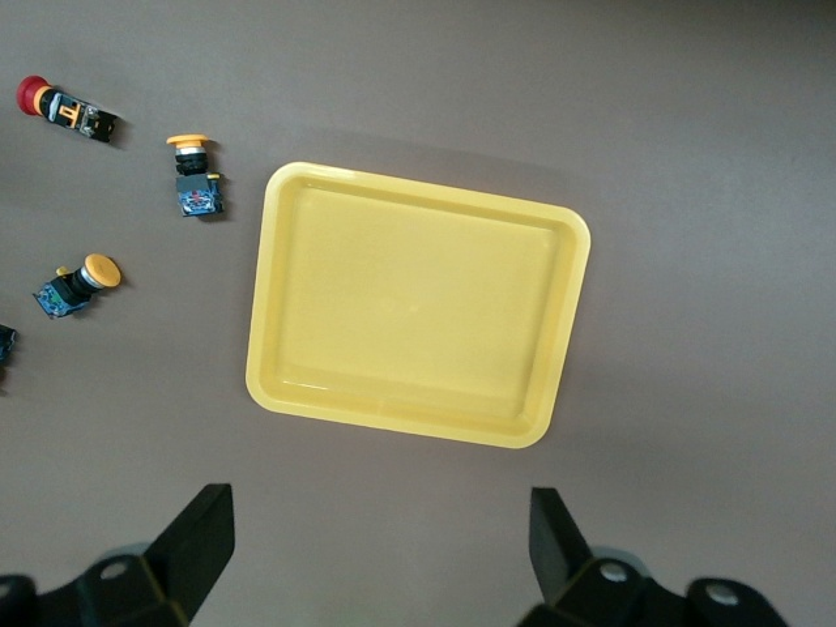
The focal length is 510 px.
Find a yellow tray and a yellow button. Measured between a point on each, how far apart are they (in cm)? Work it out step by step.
Yellow tray: at (413, 306), depth ≈ 55.3 cm
Yellow button: at (99, 267), depth ≈ 52.0 cm
Difference in the image plane ≈ 32.7 cm
Depth difference = 55.3 - 52.0 = 3.3 cm
Straight-line distance = sqrt(difference in the image plane^2 + depth difference^2) = sqrt(32.7^2 + 3.3^2) = 32.9 cm
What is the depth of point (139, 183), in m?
0.528
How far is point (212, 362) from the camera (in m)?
0.564
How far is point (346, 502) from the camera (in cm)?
59.6
